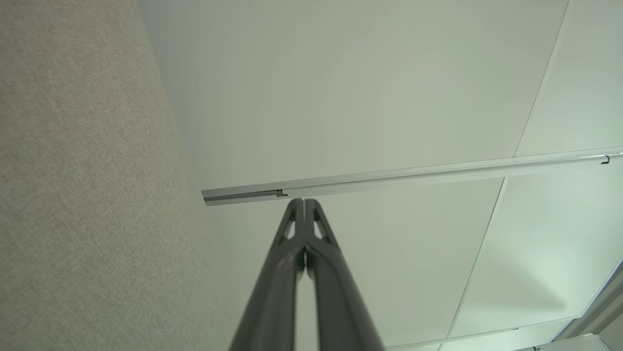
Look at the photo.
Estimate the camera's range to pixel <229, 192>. around 76.2 cm
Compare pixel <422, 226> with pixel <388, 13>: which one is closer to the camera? pixel <388, 13>
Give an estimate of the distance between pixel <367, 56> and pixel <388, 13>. around 10.0 cm
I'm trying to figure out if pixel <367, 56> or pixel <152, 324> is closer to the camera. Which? pixel <152, 324>
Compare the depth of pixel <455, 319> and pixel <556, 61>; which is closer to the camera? pixel <556, 61>
